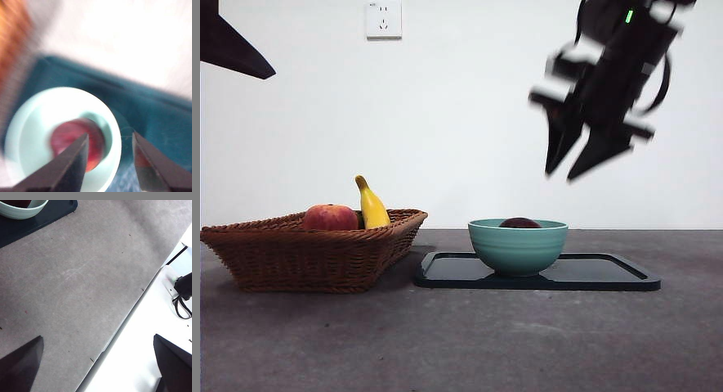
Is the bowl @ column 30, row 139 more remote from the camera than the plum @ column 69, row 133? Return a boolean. true
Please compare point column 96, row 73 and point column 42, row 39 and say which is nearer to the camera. point column 96, row 73
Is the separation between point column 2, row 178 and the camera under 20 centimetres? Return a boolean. false
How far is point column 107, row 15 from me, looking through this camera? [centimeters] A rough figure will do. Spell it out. twenty-six centimetres
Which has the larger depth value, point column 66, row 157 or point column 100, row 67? point column 100, row 67
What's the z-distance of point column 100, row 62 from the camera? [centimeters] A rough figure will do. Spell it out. twenty-six centimetres
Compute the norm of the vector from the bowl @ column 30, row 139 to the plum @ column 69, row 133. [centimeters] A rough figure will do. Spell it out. six centimetres
